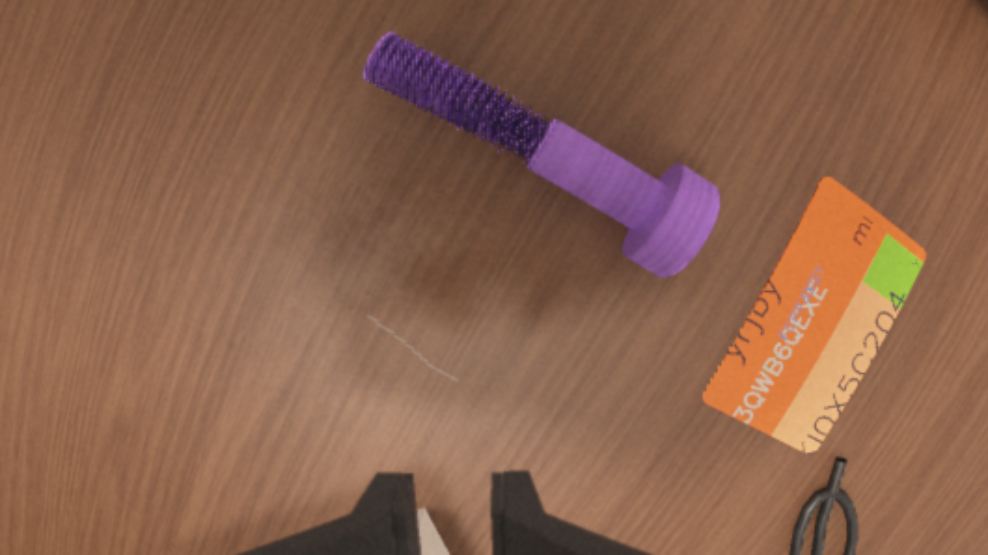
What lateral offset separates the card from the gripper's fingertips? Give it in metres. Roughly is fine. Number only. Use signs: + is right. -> 0.12
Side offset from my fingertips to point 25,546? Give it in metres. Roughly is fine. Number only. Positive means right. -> -0.22
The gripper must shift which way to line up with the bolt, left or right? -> right
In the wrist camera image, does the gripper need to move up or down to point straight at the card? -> up
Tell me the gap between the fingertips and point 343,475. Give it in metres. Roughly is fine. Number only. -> 0.10
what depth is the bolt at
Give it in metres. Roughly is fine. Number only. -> 0.15
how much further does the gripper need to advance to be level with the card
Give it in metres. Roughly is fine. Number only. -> 0.08
